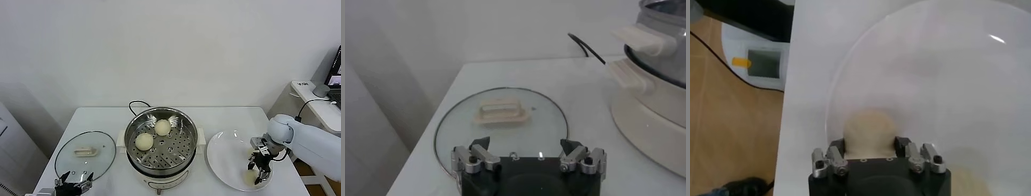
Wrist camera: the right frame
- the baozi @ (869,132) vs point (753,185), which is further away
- Looks like point (753,185).
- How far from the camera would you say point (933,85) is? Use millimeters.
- 238 mm from the camera.
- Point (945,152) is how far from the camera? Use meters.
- Roughly 0.233 m.
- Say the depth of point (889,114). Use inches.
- The depth is 9.5 in.
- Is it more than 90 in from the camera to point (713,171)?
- no
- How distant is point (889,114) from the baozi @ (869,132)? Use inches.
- It's about 1.5 in.
